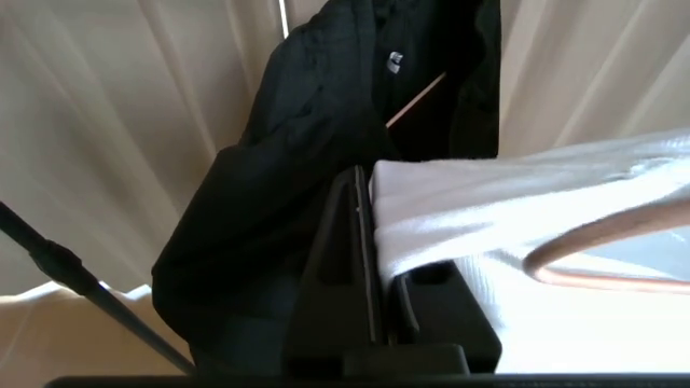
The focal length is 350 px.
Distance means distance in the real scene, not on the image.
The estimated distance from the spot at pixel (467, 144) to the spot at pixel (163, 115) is 57 centimetres.
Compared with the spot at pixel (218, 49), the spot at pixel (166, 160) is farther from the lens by 16 centimetres.
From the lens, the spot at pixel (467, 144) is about 37 centimetres away.
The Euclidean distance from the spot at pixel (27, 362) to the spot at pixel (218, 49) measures 105 centimetres.
